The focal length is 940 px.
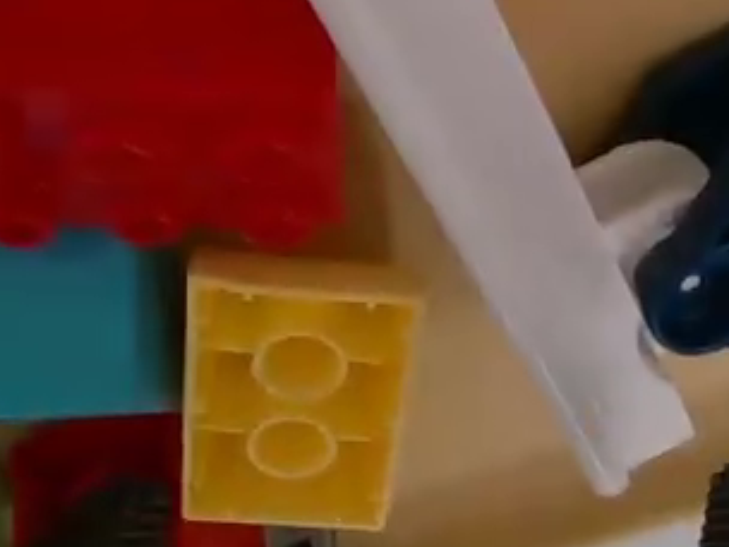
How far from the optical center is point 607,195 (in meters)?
0.12

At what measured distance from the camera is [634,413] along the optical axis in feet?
0.40

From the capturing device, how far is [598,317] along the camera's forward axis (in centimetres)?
11.4

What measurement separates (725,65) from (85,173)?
0.08 meters

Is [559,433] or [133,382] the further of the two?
[559,433]

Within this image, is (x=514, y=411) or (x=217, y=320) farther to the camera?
(x=514, y=411)

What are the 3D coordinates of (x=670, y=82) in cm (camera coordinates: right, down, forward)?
(4.3, -2.7, 12.6)

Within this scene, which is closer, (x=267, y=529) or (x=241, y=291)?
(x=241, y=291)

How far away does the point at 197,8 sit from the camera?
0.11 metres

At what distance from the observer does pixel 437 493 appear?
18.7 cm

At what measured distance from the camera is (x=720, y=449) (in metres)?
0.17

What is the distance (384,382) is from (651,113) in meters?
0.05

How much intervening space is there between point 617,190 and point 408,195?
0.123ft

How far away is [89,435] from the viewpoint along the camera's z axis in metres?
0.16

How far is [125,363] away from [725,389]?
10.6 cm

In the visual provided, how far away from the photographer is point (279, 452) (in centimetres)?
14.2

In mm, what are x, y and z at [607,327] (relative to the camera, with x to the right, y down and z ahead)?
(30, 7, 115)
